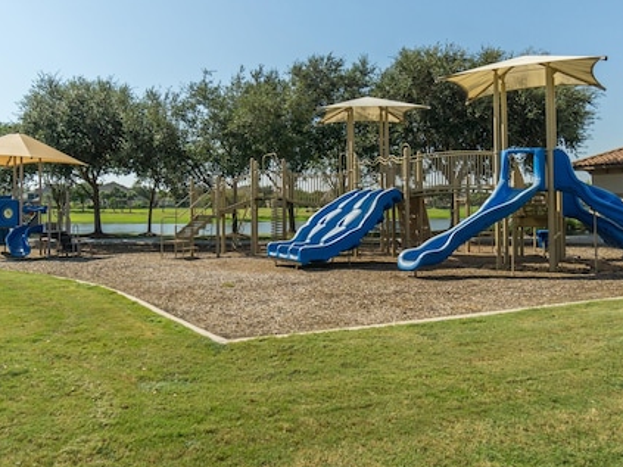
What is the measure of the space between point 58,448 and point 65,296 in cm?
701

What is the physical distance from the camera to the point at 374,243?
24643 millimetres

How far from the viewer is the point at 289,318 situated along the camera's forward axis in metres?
8.54

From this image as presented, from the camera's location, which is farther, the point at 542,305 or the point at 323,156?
the point at 323,156

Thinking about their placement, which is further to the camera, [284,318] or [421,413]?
[284,318]

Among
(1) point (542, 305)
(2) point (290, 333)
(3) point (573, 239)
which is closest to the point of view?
(2) point (290, 333)

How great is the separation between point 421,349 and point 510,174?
29.5 feet

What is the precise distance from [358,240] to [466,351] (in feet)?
32.2

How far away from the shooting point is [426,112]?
96.7 feet

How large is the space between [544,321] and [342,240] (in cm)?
845

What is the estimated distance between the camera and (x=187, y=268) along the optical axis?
15.8m

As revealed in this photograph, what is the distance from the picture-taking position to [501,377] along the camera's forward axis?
546cm

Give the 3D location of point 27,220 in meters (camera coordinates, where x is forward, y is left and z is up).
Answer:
(22.21, 10.12, 0.49)

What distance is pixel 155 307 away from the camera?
31.5 feet

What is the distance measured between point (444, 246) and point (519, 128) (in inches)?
696

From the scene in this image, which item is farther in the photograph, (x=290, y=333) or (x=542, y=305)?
(x=542, y=305)

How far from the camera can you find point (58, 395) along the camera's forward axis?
5.25 meters

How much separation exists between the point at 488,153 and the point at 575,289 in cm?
568

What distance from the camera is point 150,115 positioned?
104 feet

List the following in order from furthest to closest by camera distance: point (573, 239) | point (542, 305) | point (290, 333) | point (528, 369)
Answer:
1. point (573, 239)
2. point (542, 305)
3. point (290, 333)
4. point (528, 369)

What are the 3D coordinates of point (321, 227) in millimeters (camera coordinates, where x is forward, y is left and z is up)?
(17197, -302, 174)

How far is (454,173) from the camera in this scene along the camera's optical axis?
16.6 metres

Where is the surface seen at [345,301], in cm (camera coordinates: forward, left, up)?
(1009, -57, -111)
